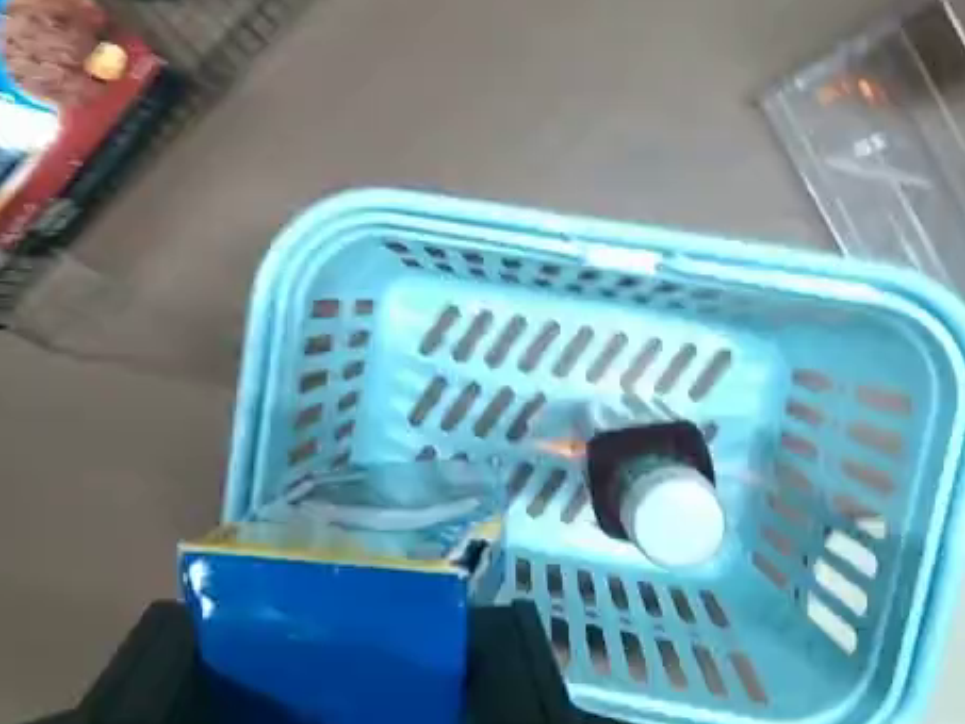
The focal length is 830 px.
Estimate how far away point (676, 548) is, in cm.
33.5
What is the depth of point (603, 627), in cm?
44.9
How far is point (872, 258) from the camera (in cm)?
50.4
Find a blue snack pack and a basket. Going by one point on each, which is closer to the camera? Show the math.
Blue snack pack: at (331, 601), depth ≈ 12.1 cm
Basket: at (424, 324), depth ≈ 54.2 cm
Comparison: 12.1 < 54.2
Closer to the camera: blue snack pack
